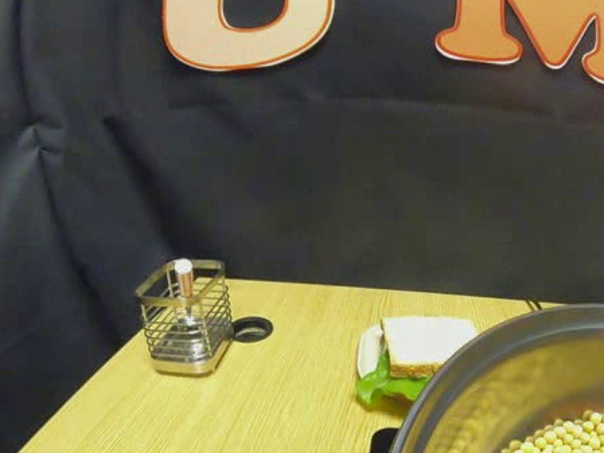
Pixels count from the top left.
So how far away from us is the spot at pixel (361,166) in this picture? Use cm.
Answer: 54.7
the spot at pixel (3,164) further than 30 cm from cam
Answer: Yes
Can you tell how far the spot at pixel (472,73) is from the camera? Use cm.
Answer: 47.1
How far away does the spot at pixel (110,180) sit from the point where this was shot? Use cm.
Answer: 63.7
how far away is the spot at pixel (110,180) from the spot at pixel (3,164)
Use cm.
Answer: 18.4
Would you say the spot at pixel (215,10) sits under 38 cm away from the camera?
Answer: No
